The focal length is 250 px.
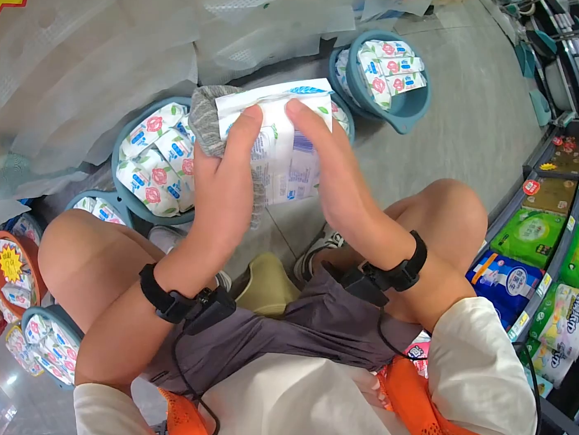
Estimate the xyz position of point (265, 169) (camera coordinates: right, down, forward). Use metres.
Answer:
(-0.023, -0.047, 0.249)

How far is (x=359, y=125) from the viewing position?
762 mm

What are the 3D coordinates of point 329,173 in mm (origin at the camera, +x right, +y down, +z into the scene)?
(35, -38, 216)

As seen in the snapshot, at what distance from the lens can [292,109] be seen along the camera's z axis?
0.661ft

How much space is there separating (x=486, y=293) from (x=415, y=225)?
714mm

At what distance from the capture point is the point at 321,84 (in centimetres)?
20.8

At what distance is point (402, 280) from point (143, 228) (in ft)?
2.059

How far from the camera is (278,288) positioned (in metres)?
0.598

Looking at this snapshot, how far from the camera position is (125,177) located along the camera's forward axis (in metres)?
0.435

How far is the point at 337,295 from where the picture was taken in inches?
16.84

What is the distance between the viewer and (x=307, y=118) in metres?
0.202

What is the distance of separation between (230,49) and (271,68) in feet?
1.212

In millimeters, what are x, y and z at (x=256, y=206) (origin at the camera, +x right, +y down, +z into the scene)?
(-35, -12, 268)

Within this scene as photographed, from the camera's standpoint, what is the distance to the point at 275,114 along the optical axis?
20.5 cm

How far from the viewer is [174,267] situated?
207 millimetres

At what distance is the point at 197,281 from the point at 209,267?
0.063ft
